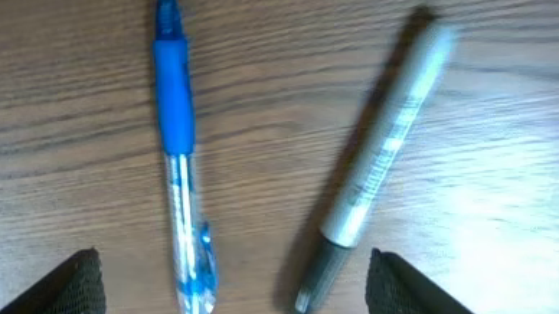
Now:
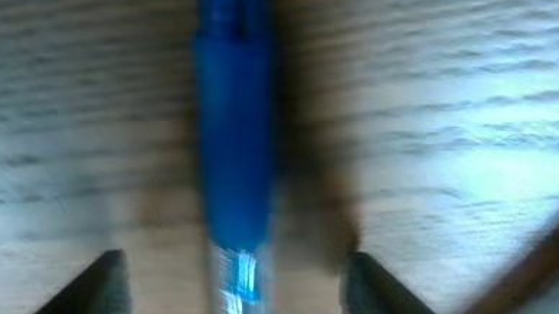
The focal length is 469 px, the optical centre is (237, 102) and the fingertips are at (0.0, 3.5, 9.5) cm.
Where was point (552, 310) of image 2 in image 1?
[347, 190]
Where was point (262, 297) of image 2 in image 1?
[194, 190]
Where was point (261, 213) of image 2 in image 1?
[191, 134]
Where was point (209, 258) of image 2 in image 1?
[165, 169]
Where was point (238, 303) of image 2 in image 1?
[180, 193]
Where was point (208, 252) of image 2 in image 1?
[164, 166]
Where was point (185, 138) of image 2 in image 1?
[149, 99]
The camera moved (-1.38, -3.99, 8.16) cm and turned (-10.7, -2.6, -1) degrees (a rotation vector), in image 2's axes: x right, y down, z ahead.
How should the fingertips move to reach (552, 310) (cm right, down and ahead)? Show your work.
Match in image 1: (347, 190)
Lens distortion: small
With the camera's turn undone = (347, 190) rotated by (10.7, 2.6, 1) degrees = (367, 104)
Shift in y = 104 - 310 = -206 px
Pixels from centre = 104 - 102 = 2 px
Depth = (focal length * move down - pixels from centre * move ahead) / shift = (469 * (-3.99) - 2 * 8.16) / (-206) = (-1871.31 - 16.32) / (-206) = -1887.63 / (-206) = 9.2 cm
Right of the camera = (x - centre x) * depth / focal length = (552 - 237) * 9.2 / 469 = 6.2 cm
Down from the camera = (y - centre y) * depth / focal length = (310 - 102) * 9.2 / 469 = 4.1 cm
From the fingertips = (right, down, depth) - fingertips = (6.2, 4.1, 9.2) - (0.0, 3.5, 9.5) = (6.2, 0.6, -0.3) cm
Would closing now pinch that exact spot? no
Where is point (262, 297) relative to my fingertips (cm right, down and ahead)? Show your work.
Match in image 1: (194, 190)
Lens distortion: small
With the camera's turn undone = (194, 190) rotated by (10.7, 2.6, 1) degrees = (215, 101)
Shift in y = 101 - 297 = -196 px
Pixels from centre = 101 - 102 = -1 px
Depth = (focal length * move down - pixels from centre * move ahead) / shift = (469 * (-3.99) - (-1) * 8.16) / (-196) = (-1871.31 - (-8.16)) / (-196) = -1863.15 / (-196) = 9.5 cm
Right of the camera = (x - centre x) * depth / focal length = (262 - 237) * 9.5 / 469 = 0.5 cm
Down from the camera = (y - centre y) * depth / focal length = (297 - 102) * 9.5 / 469 = 3.9 cm
From the fingertips = (right, down, depth) - fingertips = (0.5, 3.9, 9.5) - (0.0, 3.5, 9.5) = (0.5, 0.4, 0.0) cm
Would closing now pinch that exact spot? yes
